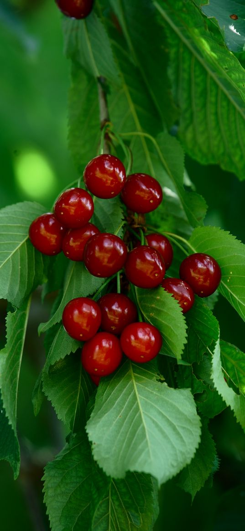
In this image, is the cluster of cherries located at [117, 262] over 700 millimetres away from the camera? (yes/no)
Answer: No
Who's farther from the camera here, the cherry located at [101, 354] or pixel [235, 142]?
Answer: Pixel [235, 142]
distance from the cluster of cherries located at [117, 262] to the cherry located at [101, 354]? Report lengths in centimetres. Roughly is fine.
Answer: 5 centimetres
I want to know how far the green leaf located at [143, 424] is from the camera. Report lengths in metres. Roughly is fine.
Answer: 0.39 metres
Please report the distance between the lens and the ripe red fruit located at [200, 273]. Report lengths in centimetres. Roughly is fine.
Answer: 44 centimetres
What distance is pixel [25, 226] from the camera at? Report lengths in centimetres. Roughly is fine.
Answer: 48 centimetres
